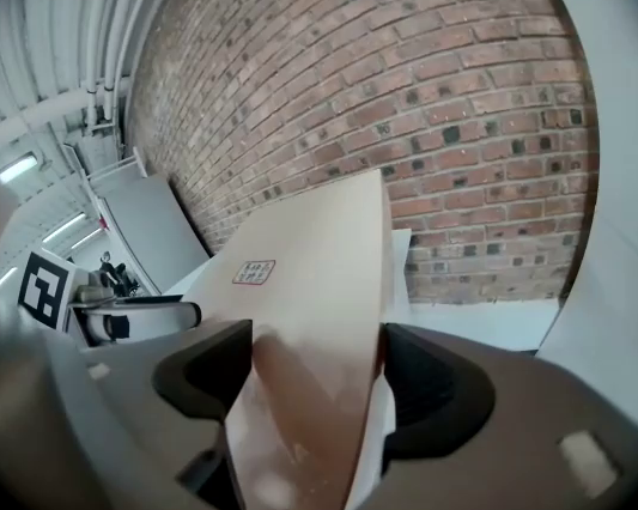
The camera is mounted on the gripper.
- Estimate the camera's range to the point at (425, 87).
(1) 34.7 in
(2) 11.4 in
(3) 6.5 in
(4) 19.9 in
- (2) 11.4 in
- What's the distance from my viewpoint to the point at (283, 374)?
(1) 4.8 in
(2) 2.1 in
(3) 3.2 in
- (3) 3.2 in
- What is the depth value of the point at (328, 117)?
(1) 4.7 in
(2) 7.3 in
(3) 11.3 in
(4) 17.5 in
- (4) 17.5 in
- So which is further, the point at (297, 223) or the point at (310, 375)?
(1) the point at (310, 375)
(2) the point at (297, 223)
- (2) the point at (297, 223)
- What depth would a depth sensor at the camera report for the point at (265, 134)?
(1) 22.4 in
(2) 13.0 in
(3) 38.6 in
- (1) 22.4 in
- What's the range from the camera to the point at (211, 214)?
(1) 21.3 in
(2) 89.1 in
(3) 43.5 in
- (3) 43.5 in
